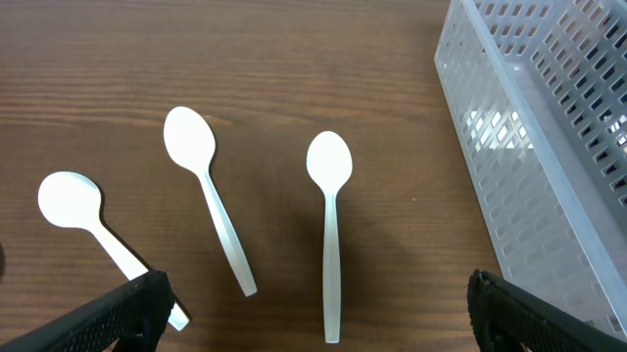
**Question:** Can you confirm the white basket at x=532, y=53 lies to the right of the end effector?
**Answer:** Yes

**Question:** Can you confirm the white spoon at x=69, y=191 lies to the right of the end effector?
**Answer:** No

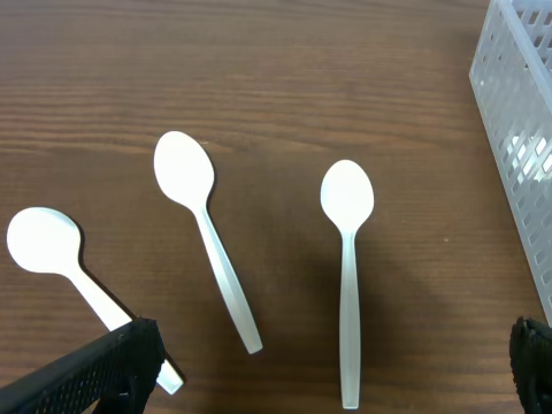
**Question:** Can you confirm the white utensil at x=184, y=170 lies to the right of the end effector?
**Answer:** No

**Question:** Can you confirm the white spoon at x=44, y=236 lies to the right of the end effector?
**Answer:** No

